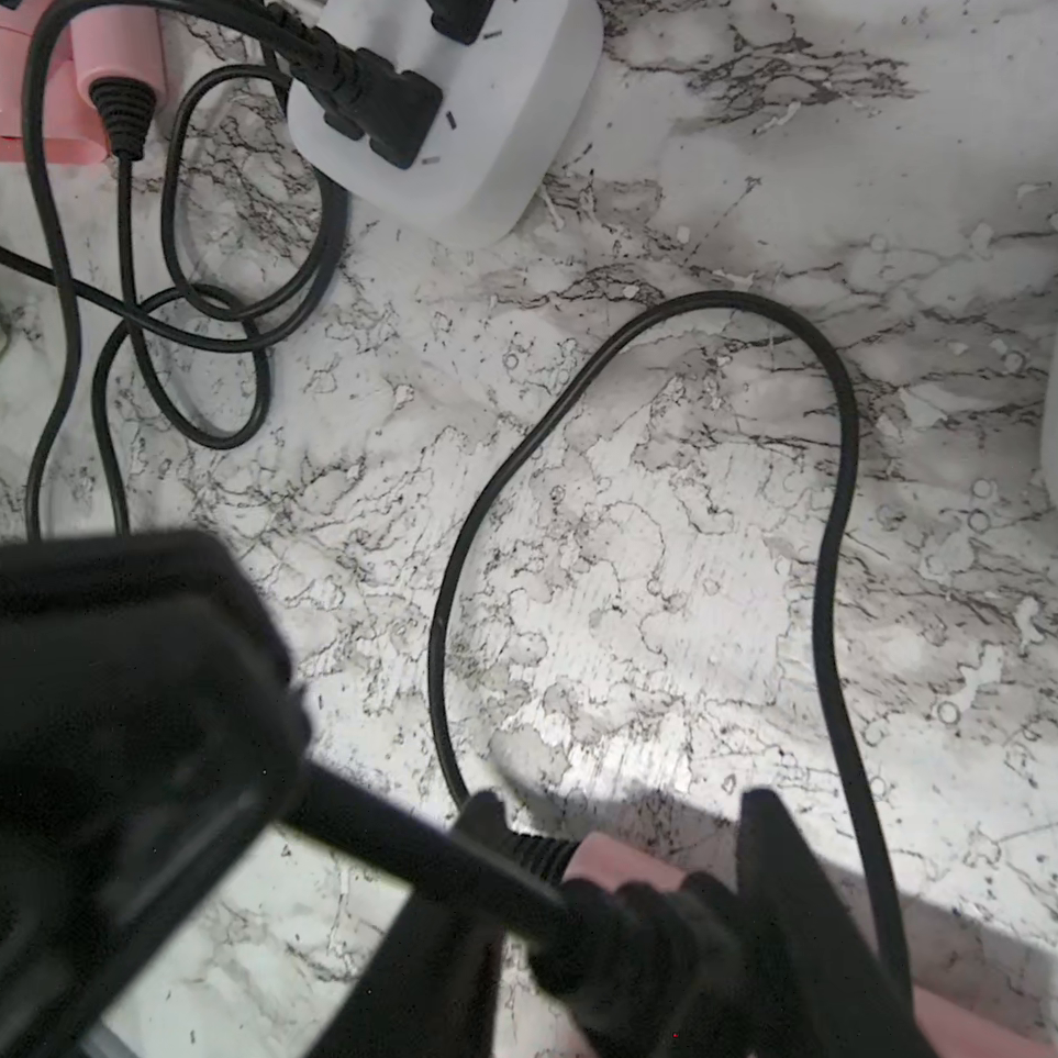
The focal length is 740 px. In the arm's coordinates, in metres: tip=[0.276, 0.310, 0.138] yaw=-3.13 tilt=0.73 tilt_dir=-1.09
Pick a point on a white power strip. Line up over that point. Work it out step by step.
White power strip: pixel (518, 77)
Where the gripper would land: (631, 843)
Error right in the image ≈ -0.075 m
Error up in the image ≈ 0.175 m
Image right, in the arm's axes = (cos(yaw), sin(yaw)) = (cos(-3.13), sin(-3.13)) = (-1.000, -0.012)
Image up, in the arm's axes = (-sin(yaw), cos(yaw)) = (0.012, -1.000)
Move = error right × image right + error up × image up = -0.075 × (-1.000, -0.012) + 0.175 × (0.012, -1.000) = (0.077, -0.174) m
New position = tip + move = (0.276, 0.310) + (0.077, -0.174) = (0.353, 0.136) m
Length of the move = √(0.077² + (-0.174)²) = 0.190 m
Lined up before moving (within 0.02 m)? 0.190 ≥ 0.02, so no
